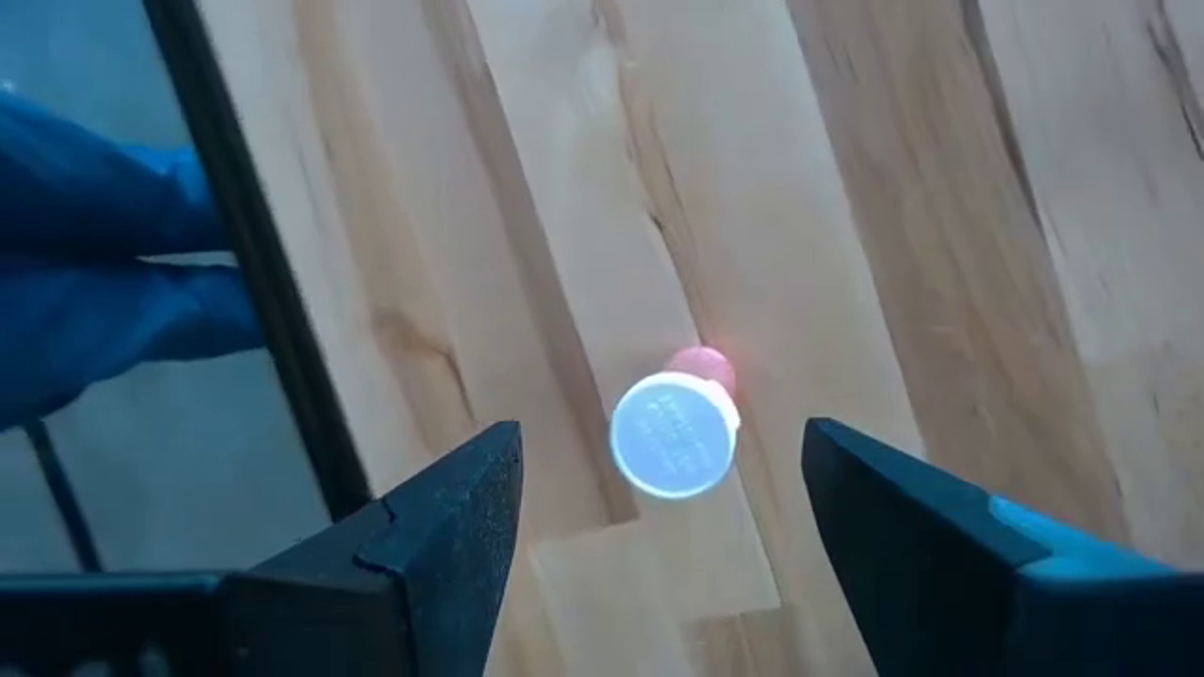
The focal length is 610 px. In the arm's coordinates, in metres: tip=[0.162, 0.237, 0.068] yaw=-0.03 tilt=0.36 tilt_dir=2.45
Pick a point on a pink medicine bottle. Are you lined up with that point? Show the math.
Pink medicine bottle: pixel (672, 437)
Going straight down, the gripper lands at: (690, 418)
Gap right in the picture ≈ -0.004 m
Gap up in the picture ≈ -0.004 m
Picture right, in the arm's axes = (cos(yaw), sin(yaw)) = (cos(-0.03), sin(-0.03)) = (1.000, -0.030)
Picture up, in the arm's axes = (-sin(yaw), cos(yaw)) = (0.030, 1.000)
Move = gap right × picture right + gap up × picture up = -0.004 × (1.000, -0.030) + (-0.004) × (0.030, 1.000) = (-0.004, -0.004) m
New position = tip + move = (0.162, 0.237) + (-0.004, -0.004) = (0.158, 0.233) m
Length of the move = √((-0.004)² + (-0.004)²) = 0.006 m
Lined up (within 0.02 m)? 0.006 < 0.02, so yes
